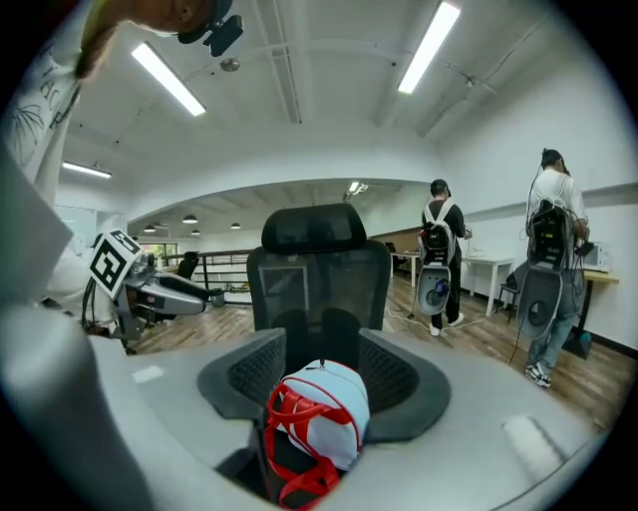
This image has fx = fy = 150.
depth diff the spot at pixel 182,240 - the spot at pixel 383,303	414 cm
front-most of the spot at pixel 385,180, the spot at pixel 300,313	the spot at pixel 300,313
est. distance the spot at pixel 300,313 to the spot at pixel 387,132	341 cm
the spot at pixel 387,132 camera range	227 cm
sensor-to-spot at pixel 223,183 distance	240 cm
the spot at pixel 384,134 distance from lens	227 cm
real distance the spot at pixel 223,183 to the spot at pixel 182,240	411 cm
